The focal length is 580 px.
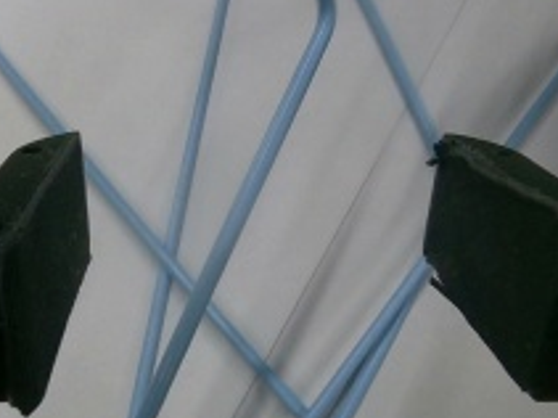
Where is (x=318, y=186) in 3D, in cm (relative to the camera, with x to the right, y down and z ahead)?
(1.4, -0.8, 22.2)

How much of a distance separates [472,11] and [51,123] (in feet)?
0.611

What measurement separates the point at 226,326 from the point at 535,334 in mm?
124

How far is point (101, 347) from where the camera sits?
0.190m

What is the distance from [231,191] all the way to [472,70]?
0.114 metres

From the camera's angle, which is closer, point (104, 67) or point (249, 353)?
point (249, 353)

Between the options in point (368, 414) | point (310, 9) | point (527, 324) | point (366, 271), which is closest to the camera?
point (527, 324)

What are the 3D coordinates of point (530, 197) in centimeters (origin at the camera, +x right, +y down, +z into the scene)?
(3.7, -0.2, 8.9)

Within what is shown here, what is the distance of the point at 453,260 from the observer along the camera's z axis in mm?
109

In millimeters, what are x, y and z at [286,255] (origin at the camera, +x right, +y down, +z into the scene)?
(2, 17, 209)

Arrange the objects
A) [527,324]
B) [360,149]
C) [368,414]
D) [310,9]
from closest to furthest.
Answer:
[527,324] < [368,414] < [360,149] < [310,9]

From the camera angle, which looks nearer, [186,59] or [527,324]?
[527,324]

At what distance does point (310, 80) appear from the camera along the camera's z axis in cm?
23.9

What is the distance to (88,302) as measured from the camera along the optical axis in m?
0.196

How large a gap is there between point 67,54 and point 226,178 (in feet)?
0.301

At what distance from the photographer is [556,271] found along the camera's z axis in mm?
83

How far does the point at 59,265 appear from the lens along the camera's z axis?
0.092 meters

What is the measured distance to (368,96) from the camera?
0.789 feet

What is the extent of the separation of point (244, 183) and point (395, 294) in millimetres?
68

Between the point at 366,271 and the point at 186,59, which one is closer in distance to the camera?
the point at 366,271

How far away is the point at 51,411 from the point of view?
180 millimetres

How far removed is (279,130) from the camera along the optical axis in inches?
9.04

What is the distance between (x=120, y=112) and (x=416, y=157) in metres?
0.119
